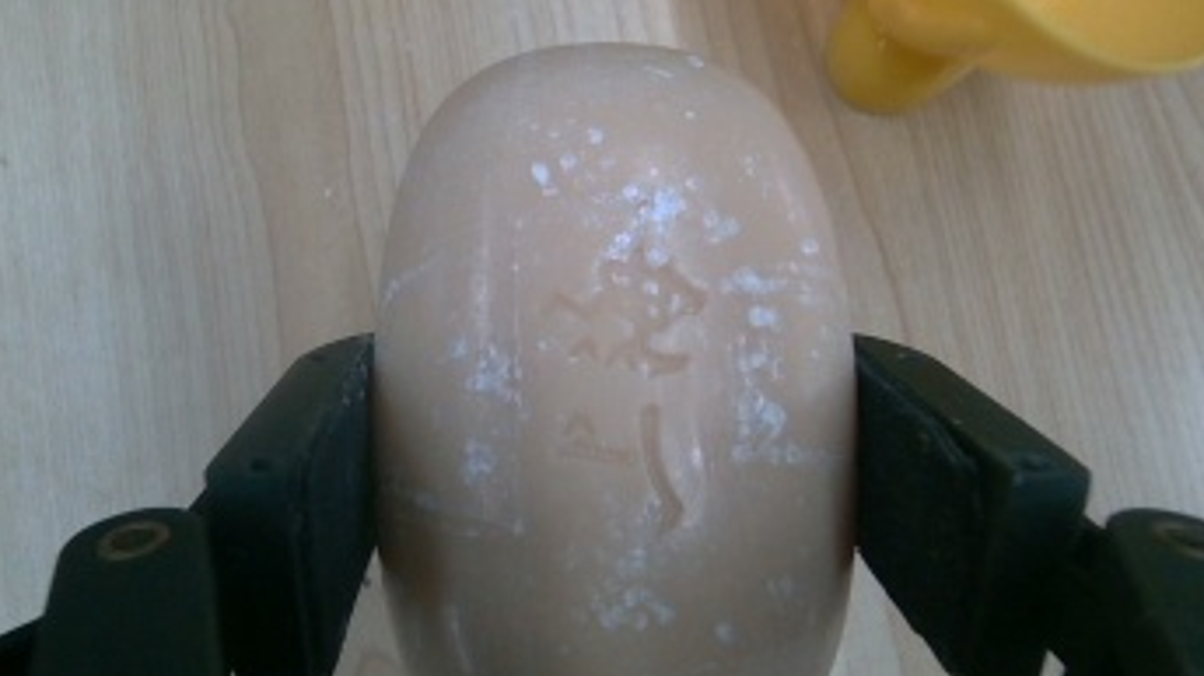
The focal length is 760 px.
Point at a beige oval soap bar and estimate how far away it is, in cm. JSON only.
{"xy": [614, 359], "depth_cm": 7.6}
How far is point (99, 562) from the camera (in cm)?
6.2
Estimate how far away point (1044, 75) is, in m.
0.14
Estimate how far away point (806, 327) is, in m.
0.08
